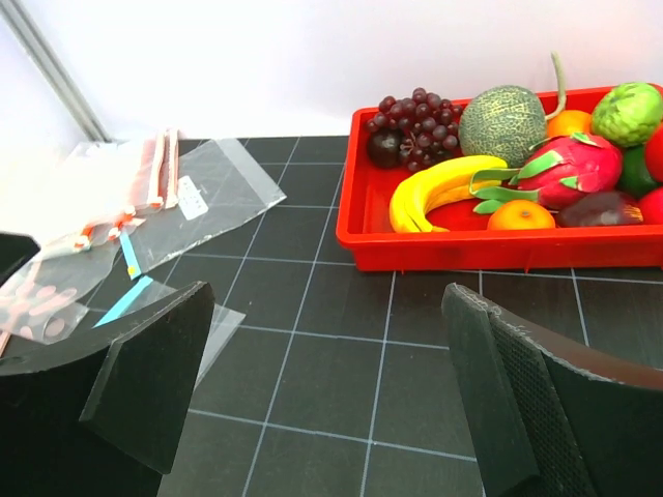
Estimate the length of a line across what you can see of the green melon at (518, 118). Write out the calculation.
Real span: about 9.2 cm
Edges: (500, 86), (534, 147)
Span in the image = sqrt((534 - 500)^2 + (147 - 86)^2) = 70 px
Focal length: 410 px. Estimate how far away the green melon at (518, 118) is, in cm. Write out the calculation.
Distance = focal length * real span / span in the image = 410 * 9.2 / 70 = 53.9 cm
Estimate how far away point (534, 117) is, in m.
0.514
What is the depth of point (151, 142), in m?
0.826
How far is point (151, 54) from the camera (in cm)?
72.8
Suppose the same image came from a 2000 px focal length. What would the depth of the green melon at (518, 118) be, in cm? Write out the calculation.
Distance = focal length * real span / span in the image = 2000 * 9.2 / 70 = 262.9 cm
